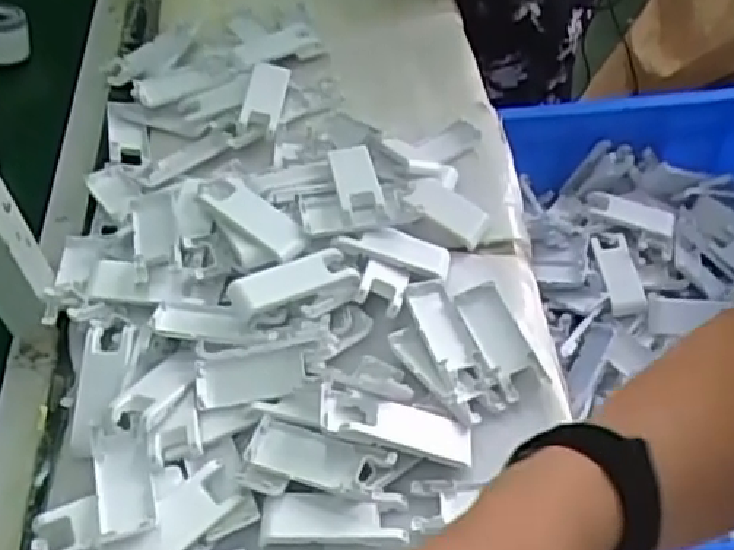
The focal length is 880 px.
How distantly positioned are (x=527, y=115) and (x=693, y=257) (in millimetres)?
251

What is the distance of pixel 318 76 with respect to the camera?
0.929m

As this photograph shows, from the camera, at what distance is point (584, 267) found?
967mm

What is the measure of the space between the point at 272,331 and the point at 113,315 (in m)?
0.135

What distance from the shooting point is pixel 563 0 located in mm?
1091

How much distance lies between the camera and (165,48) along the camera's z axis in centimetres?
91.6

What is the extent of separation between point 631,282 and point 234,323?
1.531 feet

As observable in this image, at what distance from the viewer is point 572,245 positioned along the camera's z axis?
0.982 meters

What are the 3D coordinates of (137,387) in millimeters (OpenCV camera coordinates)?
(-171, 84, 667)

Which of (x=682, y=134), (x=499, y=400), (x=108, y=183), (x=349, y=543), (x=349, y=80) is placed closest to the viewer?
(x=349, y=543)

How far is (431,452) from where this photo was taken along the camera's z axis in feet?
2.133

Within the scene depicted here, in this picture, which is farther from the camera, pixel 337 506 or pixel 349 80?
pixel 349 80

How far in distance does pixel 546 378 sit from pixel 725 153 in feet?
1.674

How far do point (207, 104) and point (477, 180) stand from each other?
28.1 centimetres

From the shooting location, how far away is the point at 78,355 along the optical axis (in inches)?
28.70

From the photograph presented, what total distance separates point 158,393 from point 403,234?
0.248 m

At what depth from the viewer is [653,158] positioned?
3.358 feet

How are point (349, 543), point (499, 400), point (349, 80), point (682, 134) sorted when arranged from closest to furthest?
point (349, 543) → point (499, 400) → point (349, 80) → point (682, 134)

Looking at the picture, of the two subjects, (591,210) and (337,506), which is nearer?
(337,506)

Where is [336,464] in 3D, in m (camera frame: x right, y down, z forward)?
(-0.022, 0.138, 0.645)

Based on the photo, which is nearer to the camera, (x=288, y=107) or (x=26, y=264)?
(x=26, y=264)

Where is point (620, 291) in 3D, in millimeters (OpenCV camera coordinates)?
(280, 18, 953)

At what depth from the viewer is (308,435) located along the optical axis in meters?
0.656
